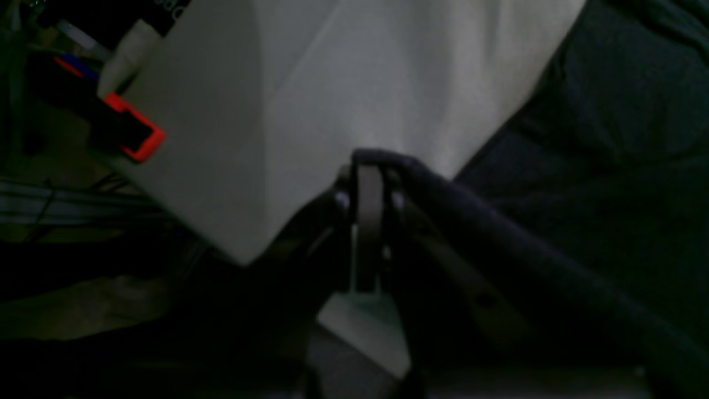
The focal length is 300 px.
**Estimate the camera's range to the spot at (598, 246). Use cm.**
Roughly 19.4 cm.

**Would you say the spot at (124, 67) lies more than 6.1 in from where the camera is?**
Yes.

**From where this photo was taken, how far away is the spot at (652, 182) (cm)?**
Roughly 19.4 cm.

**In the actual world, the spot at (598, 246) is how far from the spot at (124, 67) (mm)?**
Roughly 380 mm.

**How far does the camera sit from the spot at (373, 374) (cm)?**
Roughly 20.4 cm.

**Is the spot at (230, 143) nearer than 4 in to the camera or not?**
No.

